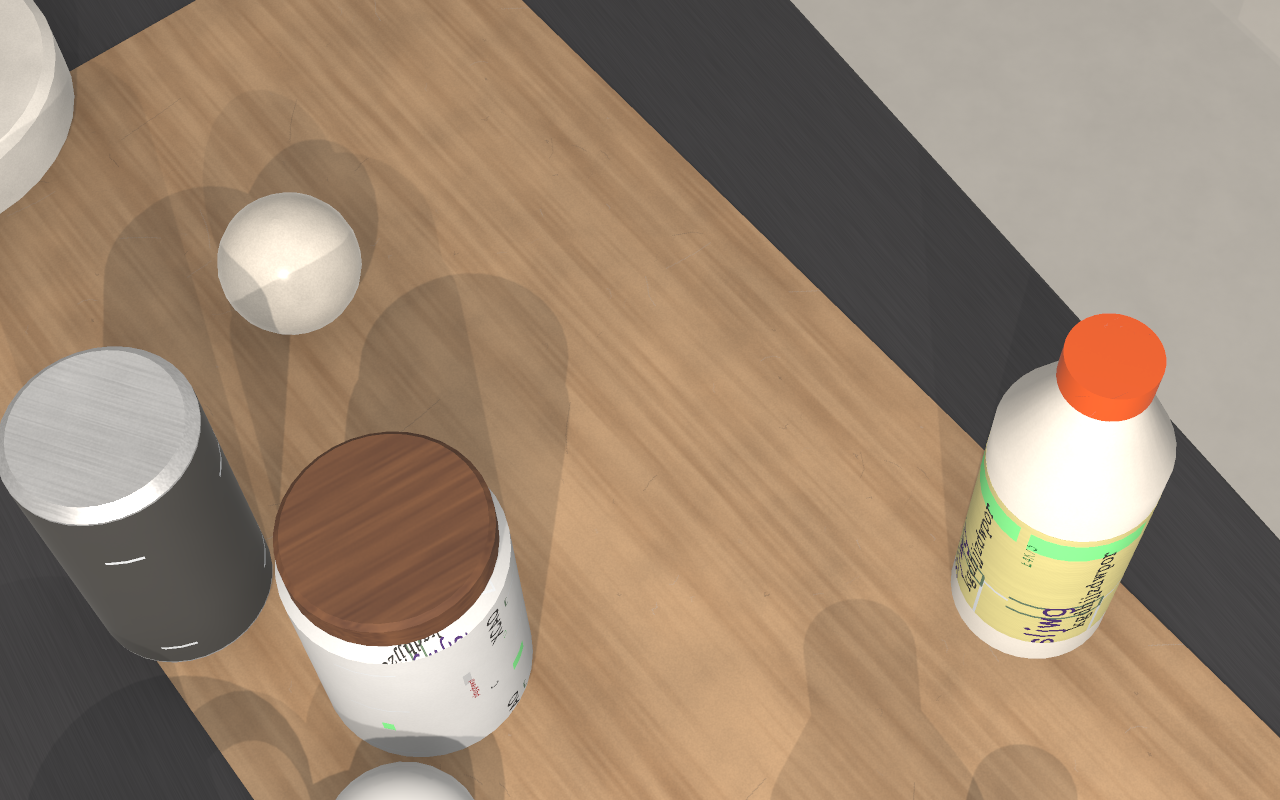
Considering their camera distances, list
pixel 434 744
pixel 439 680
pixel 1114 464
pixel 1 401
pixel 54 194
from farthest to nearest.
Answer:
1. pixel 54 194
2. pixel 1 401
3. pixel 434 744
4. pixel 439 680
5. pixel 1114 464

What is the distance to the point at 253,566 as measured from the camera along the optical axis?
25.87 inches

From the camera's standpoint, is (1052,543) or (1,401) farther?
(1,401)

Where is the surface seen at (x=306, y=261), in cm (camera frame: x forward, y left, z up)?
(70.0, 12.9, 5.3)

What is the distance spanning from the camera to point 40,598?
2.259 ft

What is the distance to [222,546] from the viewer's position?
62.4 cm

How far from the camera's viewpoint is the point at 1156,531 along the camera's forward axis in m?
0.69

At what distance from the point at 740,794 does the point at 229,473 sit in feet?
0.69

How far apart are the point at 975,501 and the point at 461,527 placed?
0.579ft

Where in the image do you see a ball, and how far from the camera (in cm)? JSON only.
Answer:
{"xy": [289, 263], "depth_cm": 69.8}

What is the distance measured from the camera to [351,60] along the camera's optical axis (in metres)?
0.82

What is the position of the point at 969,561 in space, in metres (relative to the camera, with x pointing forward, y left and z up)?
(0.639, -0.116, -0.057)

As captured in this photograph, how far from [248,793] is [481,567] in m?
0.15

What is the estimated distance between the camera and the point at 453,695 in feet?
1.98

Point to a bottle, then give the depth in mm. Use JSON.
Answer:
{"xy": [1065, 490], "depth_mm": 560}

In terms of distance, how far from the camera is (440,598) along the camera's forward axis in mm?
558

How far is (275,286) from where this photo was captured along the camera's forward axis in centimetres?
70.0

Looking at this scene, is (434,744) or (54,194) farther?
(54,194)

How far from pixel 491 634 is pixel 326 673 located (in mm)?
58
